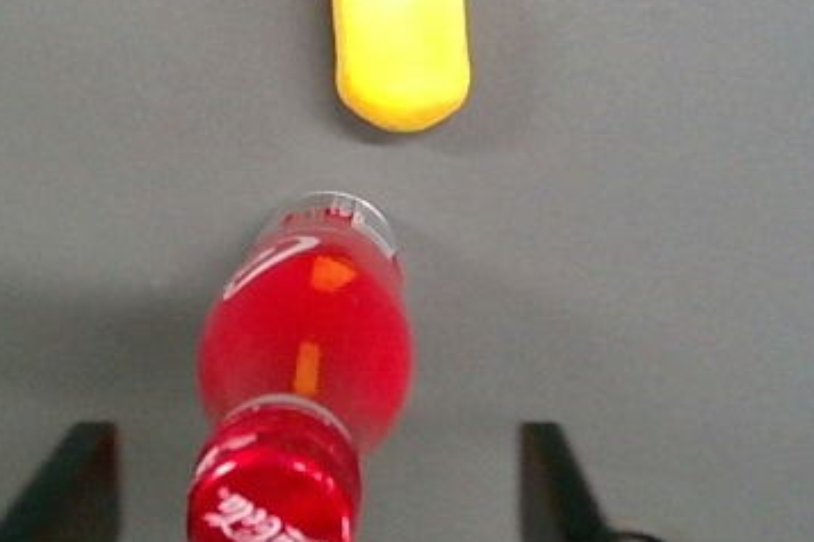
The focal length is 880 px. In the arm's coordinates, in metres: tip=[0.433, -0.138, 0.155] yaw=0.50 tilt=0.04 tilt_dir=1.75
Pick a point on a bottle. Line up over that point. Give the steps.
Bottle: at (308, 335)
Spot straight below the gripper: (306, 454)
Gap right in the image ~ 0.000 m
Gap up in the image ~ 0.014 m
Image right, in the arm's axes = (cos(yaw), sin(yaw)) = (cos(0.50), sin(0.50)) = (0.878, 0.479)
Image up, in the arm's axes = (-sin(yaw), cos(yaw)) = (-0.479, 0.878)
Move = gap right * image right + gap up * image up = 0.000 * (0.878, 0.479) + 0.014 * (-0.479, 0.878) = (-0.007, 0.012) m
New position = tip + move = (0.433, -0.138) + (-0.007, 0.012) = (0.426, -0.126) m
Distance to move = sqrt((-0.007)**2 + 0.012**2) = 0.014 m
Lined up already (within 0.02 m)? 0.014 < 0.02, so yes
